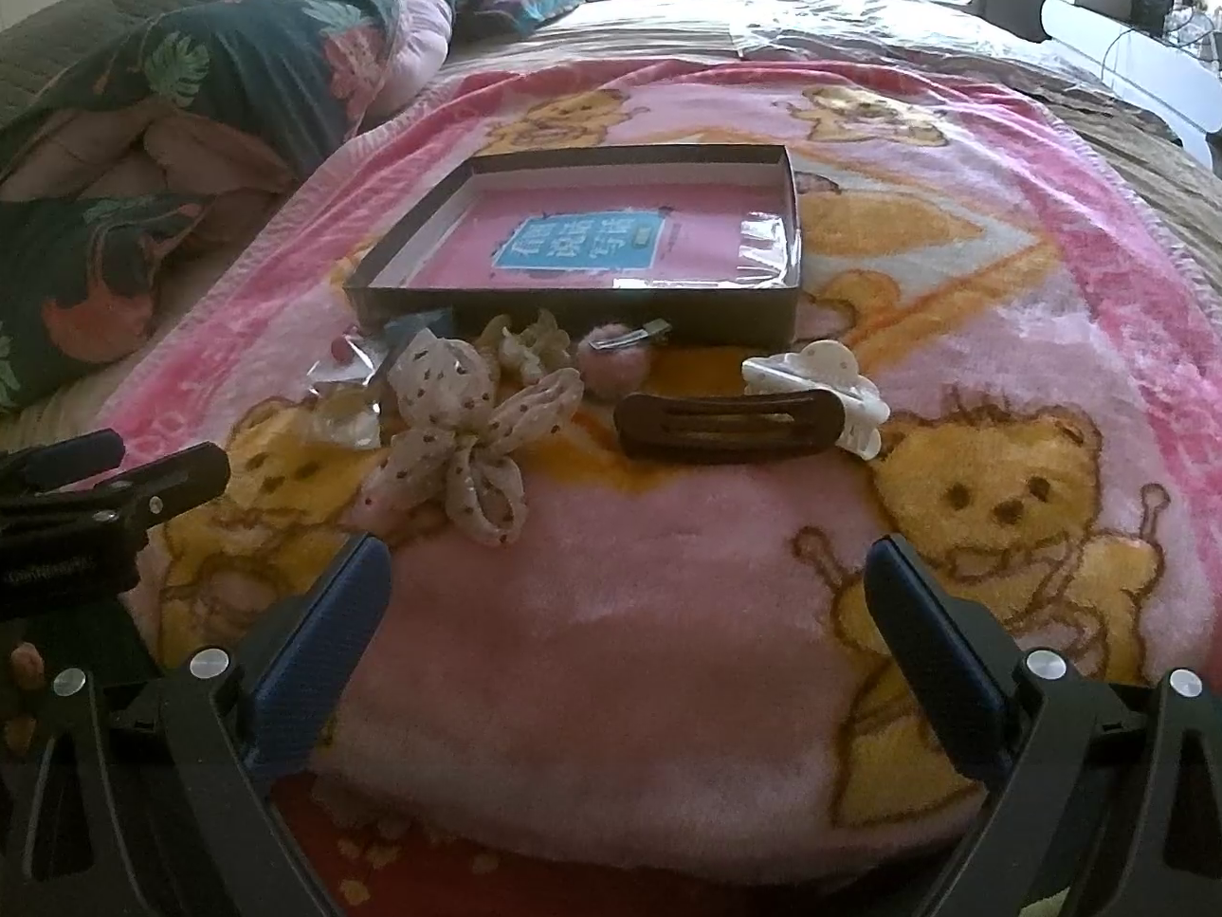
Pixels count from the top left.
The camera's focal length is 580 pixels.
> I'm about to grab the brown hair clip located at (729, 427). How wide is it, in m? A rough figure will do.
Roughly 0.03 m
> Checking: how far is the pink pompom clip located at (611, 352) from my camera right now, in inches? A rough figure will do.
Roughly 12 in
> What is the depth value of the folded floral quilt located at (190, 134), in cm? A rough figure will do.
Roughly 53 cm
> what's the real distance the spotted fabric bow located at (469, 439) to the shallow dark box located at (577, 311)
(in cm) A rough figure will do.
Roughly 10 cm
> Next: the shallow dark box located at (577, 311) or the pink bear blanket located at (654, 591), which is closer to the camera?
The pink bear blanket
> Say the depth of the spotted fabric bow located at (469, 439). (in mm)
Roughly 271 mm
